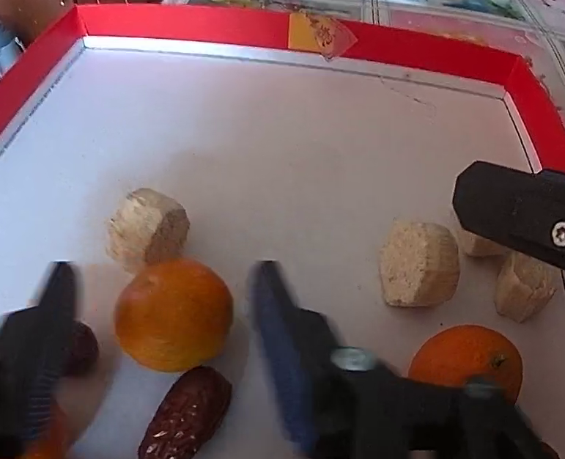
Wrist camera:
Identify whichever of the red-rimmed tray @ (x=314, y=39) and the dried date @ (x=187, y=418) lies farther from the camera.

the red-rimmed tray

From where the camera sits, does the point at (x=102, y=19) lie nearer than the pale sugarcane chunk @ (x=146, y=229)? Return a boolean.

false

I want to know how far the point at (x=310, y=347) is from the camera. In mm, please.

about 84 millimetres

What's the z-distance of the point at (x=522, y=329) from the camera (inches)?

about 5.4 inches

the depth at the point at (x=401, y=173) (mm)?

about 179 millimetres

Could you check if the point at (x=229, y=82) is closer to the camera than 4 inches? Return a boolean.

false

